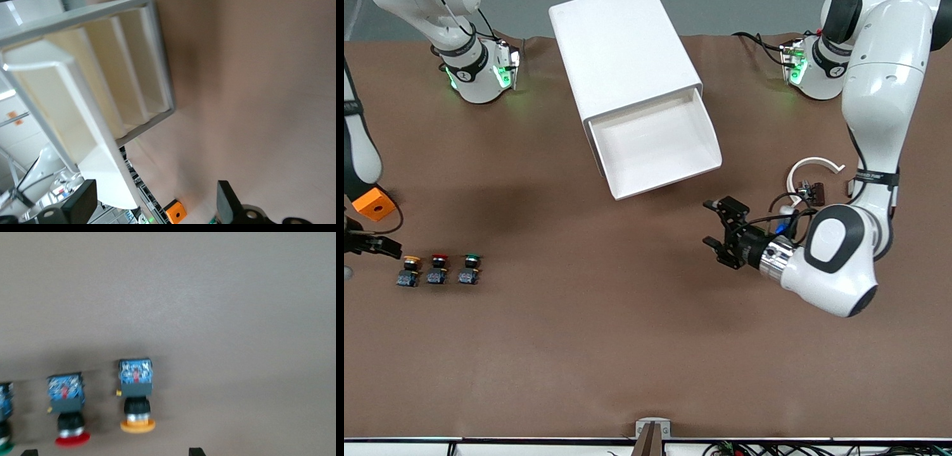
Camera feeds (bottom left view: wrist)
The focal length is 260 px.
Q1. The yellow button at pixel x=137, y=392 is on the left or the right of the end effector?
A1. Looks like right.

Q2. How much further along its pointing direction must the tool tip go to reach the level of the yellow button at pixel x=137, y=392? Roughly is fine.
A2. Looks like 5 in.

